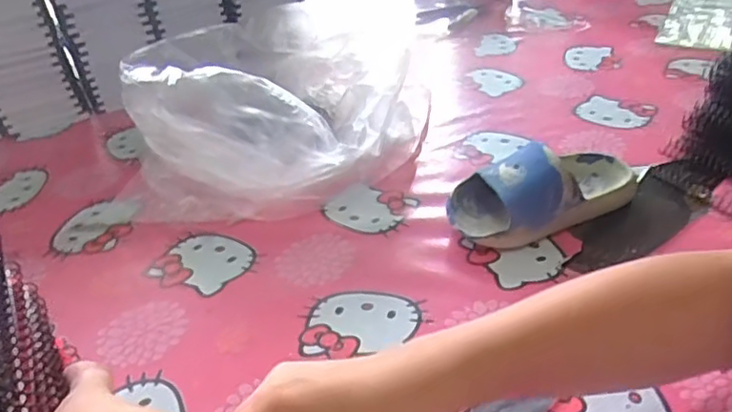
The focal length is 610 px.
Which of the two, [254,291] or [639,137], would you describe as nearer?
[254,291]

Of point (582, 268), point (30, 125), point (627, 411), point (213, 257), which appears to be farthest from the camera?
point (30, 125)

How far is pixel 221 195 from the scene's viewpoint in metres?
0.576

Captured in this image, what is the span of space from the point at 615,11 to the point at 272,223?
26.83 inches

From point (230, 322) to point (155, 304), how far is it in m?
0.069

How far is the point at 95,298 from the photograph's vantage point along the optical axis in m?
0.493

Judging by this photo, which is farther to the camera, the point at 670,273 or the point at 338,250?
the point at 338,250

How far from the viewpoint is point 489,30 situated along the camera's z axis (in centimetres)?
93.5

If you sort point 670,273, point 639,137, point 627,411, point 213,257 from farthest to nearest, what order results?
point 639,137 > point 213,257 > point 627,411 > point 670,273

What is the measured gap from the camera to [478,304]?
461 mm

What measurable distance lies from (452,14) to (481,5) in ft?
0.183

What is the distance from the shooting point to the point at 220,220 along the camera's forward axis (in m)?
0.571

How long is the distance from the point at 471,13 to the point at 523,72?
22.8 cm

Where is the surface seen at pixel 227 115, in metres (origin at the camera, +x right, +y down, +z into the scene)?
(-0.131, -0.085, 0.573)

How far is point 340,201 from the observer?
1.914 ft

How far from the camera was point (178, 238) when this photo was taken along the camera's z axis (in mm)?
556

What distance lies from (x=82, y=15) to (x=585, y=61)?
0.628 metres

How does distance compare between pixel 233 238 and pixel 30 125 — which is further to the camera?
pixel 30 125

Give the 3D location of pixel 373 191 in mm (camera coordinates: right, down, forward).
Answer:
(7, -14, 594)

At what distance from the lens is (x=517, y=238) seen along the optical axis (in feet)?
1.642

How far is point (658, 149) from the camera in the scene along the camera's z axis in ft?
2.009

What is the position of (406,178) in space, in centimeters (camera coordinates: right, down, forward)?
(4.0, -2.7, 60.6)

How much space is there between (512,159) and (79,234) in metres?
0.405
